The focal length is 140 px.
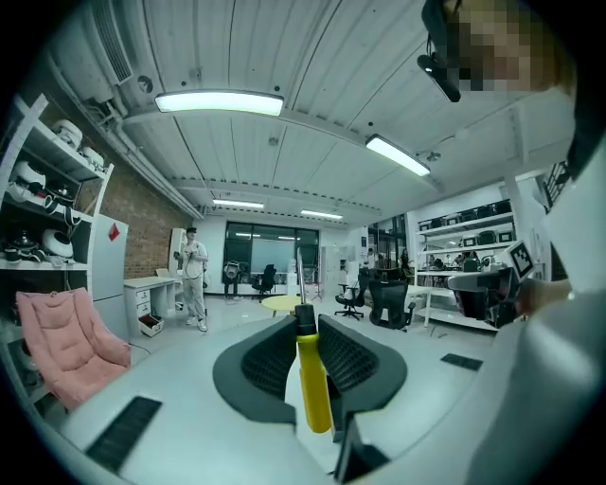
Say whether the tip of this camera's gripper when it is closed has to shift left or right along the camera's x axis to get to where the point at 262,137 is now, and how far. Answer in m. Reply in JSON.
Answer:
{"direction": "left", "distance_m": 0.635}

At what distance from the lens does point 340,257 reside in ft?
17.713

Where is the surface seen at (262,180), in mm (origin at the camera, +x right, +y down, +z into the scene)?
(-952, -1431, 2926)

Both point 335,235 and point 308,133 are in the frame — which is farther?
point 335,235

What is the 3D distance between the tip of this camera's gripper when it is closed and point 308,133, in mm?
2257

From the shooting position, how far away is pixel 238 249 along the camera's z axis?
4708mm

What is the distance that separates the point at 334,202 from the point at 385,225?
2.593 m

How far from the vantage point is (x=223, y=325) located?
2343mm

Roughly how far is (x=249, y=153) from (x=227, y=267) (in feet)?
9.923

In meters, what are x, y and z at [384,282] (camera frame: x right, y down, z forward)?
(0.996, 0.474, 1.650)

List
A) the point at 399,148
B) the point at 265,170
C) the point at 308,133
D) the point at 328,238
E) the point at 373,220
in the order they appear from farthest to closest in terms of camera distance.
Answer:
the point at 328,238 > the point at 373,220 > the point at 265,170 > the point at 308,133 > the point at 399,148

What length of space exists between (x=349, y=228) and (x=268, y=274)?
3.566 meters

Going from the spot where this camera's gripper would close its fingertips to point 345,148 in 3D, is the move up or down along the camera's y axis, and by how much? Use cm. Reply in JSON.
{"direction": "up", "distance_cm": 155.4}

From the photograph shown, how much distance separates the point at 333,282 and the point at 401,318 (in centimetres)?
358.3

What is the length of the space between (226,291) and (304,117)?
175.57 inches

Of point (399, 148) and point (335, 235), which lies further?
point (335, 235)

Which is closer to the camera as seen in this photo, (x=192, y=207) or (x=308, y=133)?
(x=308, y=133)

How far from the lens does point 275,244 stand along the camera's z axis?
204.71 inches

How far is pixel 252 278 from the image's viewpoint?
4761mm

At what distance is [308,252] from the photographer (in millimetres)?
5502

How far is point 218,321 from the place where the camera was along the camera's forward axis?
8.009 feet

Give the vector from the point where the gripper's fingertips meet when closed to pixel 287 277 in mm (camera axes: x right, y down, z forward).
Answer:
(-689, 1110, 5029)

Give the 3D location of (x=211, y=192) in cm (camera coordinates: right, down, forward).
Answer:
(-247.9, -138.4, 324.8)

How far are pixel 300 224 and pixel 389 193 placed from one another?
3.222 meters

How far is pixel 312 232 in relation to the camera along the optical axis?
565.9 centimetres

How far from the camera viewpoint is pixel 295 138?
179.8 centimetres

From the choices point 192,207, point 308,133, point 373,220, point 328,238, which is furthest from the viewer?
point 328,238
